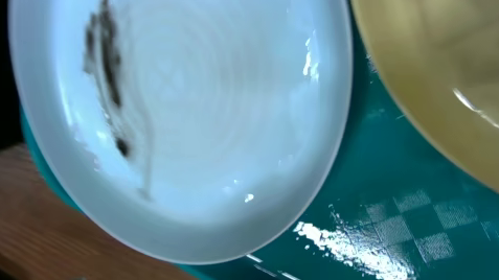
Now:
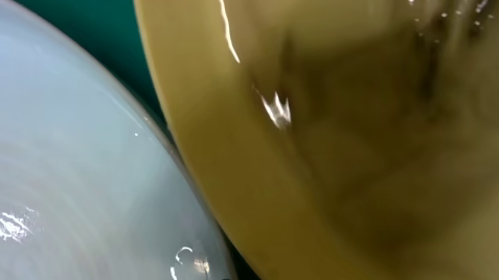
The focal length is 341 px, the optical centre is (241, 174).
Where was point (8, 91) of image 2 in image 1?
out of view
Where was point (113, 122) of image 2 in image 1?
out of view
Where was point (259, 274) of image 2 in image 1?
[390, 94]
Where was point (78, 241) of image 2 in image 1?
[255, 60]
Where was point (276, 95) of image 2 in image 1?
out of view
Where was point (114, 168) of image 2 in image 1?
[301, 5]
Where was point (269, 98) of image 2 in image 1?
out of view
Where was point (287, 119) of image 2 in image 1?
out of view
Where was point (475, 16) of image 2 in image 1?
out of view
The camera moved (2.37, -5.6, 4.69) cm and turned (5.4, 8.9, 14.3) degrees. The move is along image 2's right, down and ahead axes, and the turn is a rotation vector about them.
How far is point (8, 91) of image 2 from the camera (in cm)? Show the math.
Same point in image 1: out of view, so can't triangulate
Depth by eye ≈ 10.0 cm
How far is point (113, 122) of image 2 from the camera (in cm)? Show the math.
Same point in image 1: out of view, so can't triangulate
Depth by eye ≈ 9.5 cm
